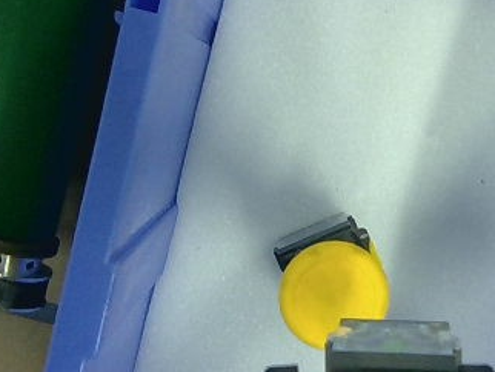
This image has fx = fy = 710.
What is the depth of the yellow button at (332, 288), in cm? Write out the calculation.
True size ~ 4.2 cm
Opposite edges: (282, 314), (381, 265)
Apparent size = sqrt((381 - 282)**2 + (314 - 265)**2) = 110 px
Distance = focal length * true size / apparent size = 710 * 4.2 / 110 = 27.1 cm
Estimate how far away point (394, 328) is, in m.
0.181
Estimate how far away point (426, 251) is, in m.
0.325
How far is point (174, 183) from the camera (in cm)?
30.6
